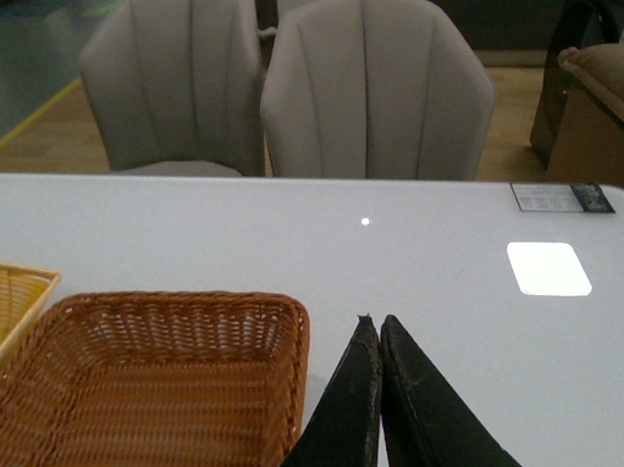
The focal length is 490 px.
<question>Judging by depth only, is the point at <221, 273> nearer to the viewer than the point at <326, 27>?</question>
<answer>yes</answer>
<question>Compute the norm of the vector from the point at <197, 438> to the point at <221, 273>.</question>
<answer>~232 mm</answer>
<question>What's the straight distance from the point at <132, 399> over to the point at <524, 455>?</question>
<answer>~350 mm</answer>
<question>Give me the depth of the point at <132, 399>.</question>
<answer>~446 mm</answer>
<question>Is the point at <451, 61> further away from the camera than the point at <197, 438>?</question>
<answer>yes</answer>
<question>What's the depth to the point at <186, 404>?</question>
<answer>~440 mm</answer>
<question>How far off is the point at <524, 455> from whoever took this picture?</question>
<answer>~416 mm</answer>
